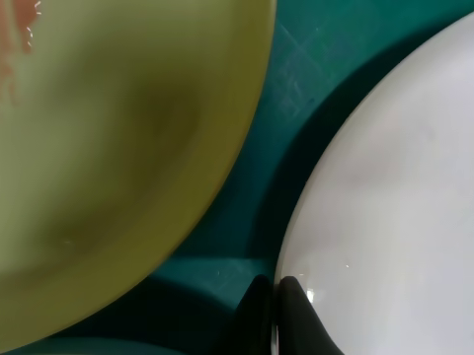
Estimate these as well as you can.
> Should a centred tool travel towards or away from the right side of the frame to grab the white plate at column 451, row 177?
Towards
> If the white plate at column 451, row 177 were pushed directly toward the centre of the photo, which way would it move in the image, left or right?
Left
